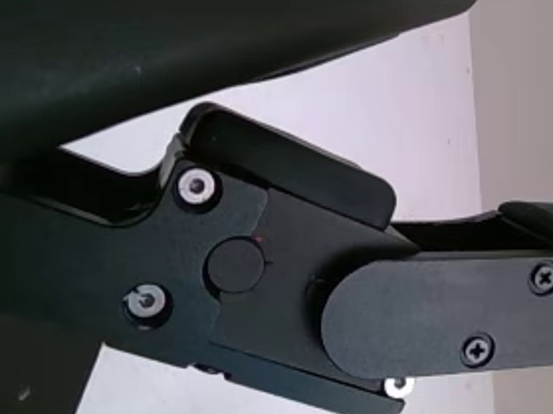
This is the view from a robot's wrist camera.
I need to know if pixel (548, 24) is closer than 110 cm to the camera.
Yes

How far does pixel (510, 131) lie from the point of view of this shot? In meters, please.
0.597 m

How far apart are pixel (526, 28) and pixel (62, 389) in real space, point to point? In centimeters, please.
48.8 cm

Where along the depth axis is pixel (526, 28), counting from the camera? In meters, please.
0.568 m

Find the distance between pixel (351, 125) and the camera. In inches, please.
16.4 in

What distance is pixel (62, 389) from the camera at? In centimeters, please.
17.8 cm

